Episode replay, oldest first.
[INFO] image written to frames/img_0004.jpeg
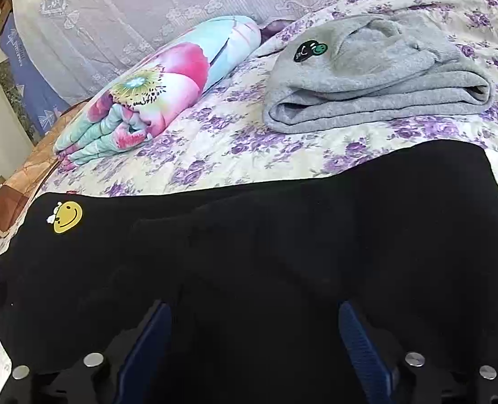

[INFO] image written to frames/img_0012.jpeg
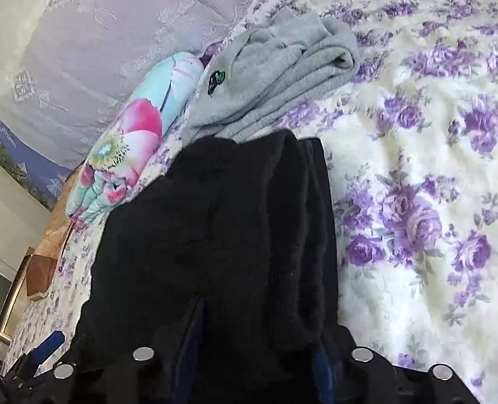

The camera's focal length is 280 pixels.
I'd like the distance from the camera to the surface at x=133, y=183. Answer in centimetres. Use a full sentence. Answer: The distance between the lens and the surface at x=133, y=183 is 49.2 cm.
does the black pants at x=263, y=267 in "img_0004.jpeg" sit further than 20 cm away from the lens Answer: no
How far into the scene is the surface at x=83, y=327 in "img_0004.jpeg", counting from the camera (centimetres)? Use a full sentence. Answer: Looking through the camera, the surface at x=83, y=327 in "img_0004.jpeg" is about 15.1 cm away.
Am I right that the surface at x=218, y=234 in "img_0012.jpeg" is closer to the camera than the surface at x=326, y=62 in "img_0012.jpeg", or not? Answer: yes
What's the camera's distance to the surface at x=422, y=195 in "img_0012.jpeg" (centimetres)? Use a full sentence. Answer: The surface at x=422, y=195 in "img_0012.jpeg" has a depth from the camera of 12.6 cm.
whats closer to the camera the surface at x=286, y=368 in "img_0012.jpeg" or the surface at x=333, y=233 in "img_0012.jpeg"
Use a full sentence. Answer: In the depth comparison of the surface at x=286, y=368 in "img_0012.jpeg" and the surface at x=333, y=233 in "img_0012.jpeg", the closer one is the surface at x=286, y=368 in "img_0012.jpeg".
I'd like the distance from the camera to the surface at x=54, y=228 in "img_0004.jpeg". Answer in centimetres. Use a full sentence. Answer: From where the picture was taken, the surface at x=54, y=228 in "img_0004.jpeg" is about 25.0 cm away.
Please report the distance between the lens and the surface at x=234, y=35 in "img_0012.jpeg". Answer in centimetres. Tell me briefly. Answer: The surface at x=234, y=35 in "img_0012.jpeg" sits 53.0 cm from the camera.
